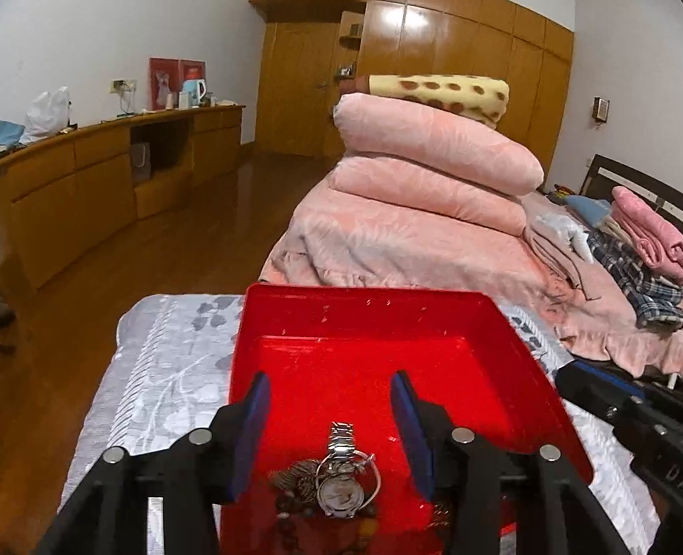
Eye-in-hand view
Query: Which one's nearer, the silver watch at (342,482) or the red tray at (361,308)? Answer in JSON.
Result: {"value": "silver watch"}
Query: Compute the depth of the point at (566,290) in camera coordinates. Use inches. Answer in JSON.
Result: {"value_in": 26.9}
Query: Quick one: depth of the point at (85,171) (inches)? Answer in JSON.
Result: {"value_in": 38.6}
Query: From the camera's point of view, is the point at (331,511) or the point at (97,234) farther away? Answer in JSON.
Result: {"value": "point at (97,234)"}
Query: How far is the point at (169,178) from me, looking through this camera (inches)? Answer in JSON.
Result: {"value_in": 63.3}
